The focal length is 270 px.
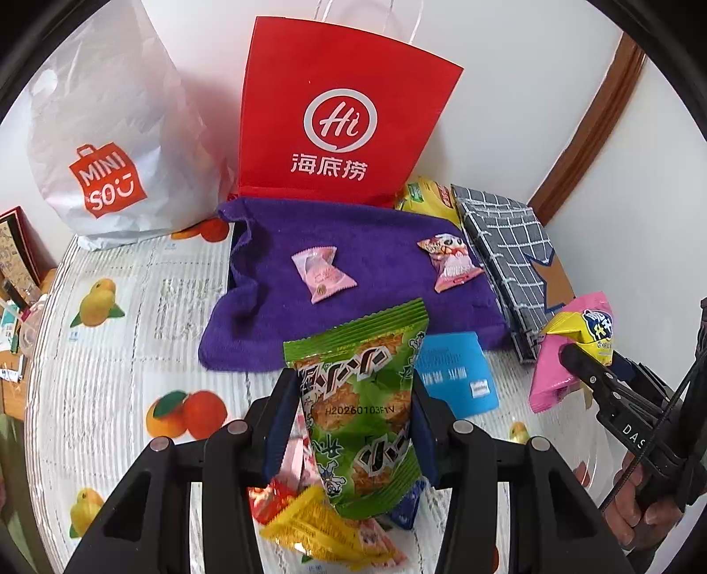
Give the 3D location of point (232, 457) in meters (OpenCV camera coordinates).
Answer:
(-0.032, 0.041, 0.061)

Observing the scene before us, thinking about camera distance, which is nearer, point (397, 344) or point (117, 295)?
point (397, 344)

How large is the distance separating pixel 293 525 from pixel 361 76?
40.3 cm

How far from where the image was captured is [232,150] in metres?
0.338

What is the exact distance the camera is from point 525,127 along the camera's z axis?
1.264 ft

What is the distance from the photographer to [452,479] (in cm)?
6.2

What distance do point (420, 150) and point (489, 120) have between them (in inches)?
9.64

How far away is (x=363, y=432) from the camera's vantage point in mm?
91

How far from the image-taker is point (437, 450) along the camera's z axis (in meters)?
0.068

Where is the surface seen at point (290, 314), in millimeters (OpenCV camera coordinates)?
(-61, 8, 279)

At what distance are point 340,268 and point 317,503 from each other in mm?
259

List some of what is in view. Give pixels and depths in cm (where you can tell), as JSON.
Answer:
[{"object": "red paper bag", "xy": [340, 115], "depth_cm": 24.9}, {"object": "purple towel", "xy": [363, 247], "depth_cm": 36.4}, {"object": "fruit-print tablecloth", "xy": [97, 353]}, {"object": "green snack packet", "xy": [360, 389], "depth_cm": 9.5}, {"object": "white plastic bag", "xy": [111, 146]}]

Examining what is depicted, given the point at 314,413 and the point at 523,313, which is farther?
the point at 523,313

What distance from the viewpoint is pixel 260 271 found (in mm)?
298

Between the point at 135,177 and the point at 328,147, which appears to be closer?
the point at 135,177

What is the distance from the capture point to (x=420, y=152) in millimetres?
301

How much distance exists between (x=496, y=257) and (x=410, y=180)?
193 mm

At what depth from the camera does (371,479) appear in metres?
0.092
